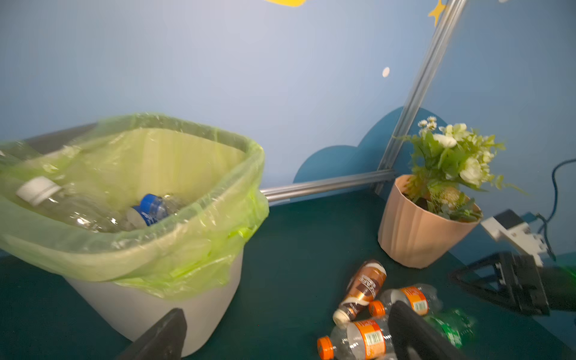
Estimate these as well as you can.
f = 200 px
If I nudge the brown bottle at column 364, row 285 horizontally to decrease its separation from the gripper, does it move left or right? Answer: left
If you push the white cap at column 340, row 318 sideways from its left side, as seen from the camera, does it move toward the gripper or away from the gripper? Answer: away from the gripper
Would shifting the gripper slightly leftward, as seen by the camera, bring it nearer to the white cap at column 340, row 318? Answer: no
